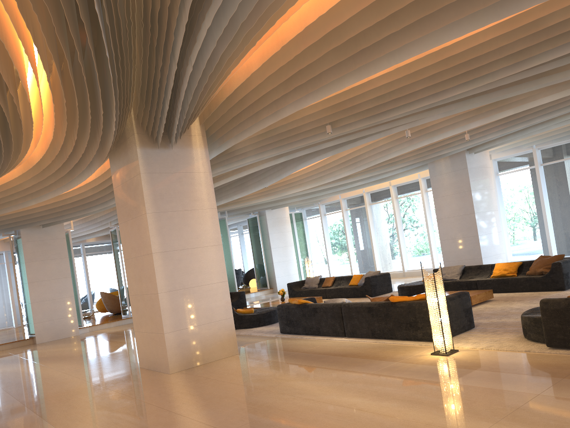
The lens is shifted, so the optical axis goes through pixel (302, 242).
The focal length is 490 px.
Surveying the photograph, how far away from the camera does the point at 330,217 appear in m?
21.8

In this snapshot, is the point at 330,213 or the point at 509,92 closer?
the point at 509,92

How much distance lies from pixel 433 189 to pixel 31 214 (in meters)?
11.6

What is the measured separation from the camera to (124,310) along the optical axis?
57.7ft

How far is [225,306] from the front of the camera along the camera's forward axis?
8300 mm

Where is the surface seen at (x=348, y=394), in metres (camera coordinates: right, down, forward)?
(0.49, 1.59, 5.18)

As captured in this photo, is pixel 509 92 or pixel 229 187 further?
pixel 229 187

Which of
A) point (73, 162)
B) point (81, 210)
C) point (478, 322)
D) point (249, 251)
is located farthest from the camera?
point (249, 251)

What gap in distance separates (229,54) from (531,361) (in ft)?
15.3

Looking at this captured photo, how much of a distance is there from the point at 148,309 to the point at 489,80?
6.19 m

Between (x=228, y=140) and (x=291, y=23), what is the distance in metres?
3.26

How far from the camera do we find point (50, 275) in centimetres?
1542

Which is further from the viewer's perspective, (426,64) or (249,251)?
(249,251)

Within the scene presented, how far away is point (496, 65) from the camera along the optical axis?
264 inches

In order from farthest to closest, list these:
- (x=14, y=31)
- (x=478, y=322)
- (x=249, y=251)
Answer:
(x=249, y=251) → (x=478, y=322) → (x=14, y=31)

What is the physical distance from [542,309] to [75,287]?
14.8 meters

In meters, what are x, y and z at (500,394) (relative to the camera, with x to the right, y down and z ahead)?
(1.79, 1.38, 4.47)

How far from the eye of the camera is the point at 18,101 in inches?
250

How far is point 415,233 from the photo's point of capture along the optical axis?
60.1ft

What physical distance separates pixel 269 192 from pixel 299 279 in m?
6.05

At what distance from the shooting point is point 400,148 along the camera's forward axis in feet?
38.1

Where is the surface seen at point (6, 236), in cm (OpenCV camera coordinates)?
(-909, -20, 1517)

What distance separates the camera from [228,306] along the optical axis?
8.35 metres
